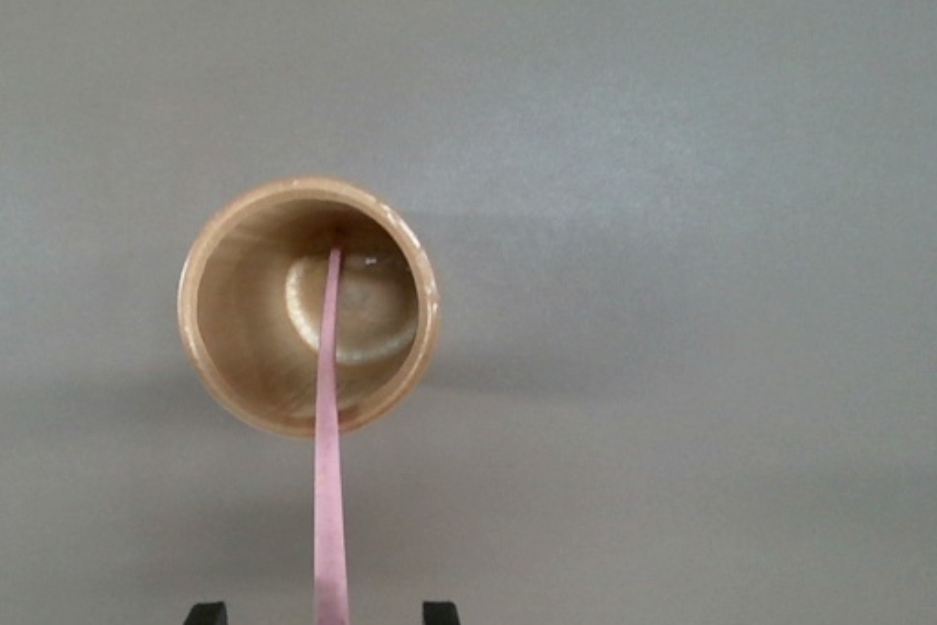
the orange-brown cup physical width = 8 cm
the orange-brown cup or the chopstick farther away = the orange-brown cup
